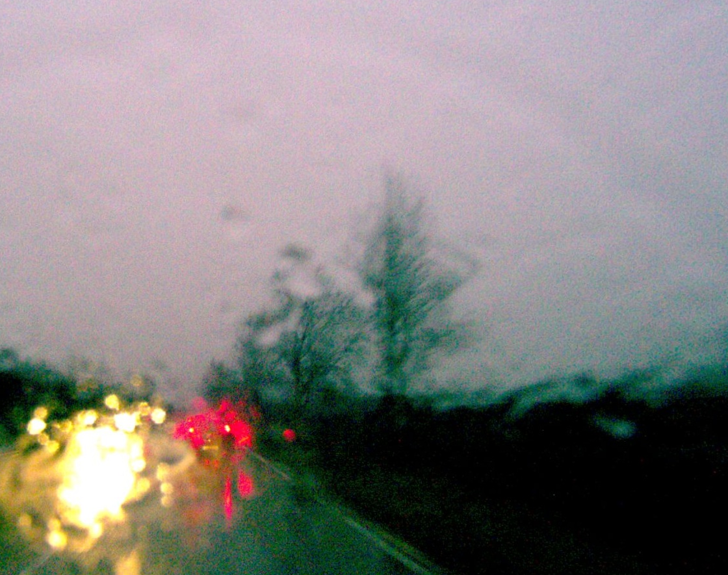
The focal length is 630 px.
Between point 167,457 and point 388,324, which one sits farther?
point 388,324

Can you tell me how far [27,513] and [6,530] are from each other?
1296 millimetres

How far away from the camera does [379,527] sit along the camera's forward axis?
8.37 metres

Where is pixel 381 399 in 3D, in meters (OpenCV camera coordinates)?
(0.46, 3.41, 20.17)

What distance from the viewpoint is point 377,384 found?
2167 centimetres

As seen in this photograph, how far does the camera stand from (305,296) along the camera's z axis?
3578 centimetres

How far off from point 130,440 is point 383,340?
41.4ft

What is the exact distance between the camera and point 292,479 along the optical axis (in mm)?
14107

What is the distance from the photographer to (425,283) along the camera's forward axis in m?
20.2

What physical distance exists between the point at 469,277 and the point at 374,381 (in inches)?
166

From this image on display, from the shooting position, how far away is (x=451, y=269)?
719 inches

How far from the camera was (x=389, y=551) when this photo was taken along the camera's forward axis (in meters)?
7.04

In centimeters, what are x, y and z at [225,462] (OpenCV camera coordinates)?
(-411, 514, 1824)

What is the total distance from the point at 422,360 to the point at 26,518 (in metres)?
15.1

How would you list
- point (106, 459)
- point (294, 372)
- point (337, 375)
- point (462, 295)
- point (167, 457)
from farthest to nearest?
point (294, 372) → point (337, 375) → point (106, 459) → point (462, 295) → point (167, 457)

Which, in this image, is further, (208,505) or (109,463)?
(109,463)

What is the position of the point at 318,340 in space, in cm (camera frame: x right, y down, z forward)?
(-257, 279, 3472)

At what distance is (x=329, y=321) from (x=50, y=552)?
93.1 feet

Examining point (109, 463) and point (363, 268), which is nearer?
point (363, 268)

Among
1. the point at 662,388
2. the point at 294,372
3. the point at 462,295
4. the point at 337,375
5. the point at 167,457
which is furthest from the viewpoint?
the point at 294,372

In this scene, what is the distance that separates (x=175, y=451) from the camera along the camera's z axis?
18017 mm

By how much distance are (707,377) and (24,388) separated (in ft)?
115

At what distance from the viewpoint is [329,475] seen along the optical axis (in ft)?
49.9
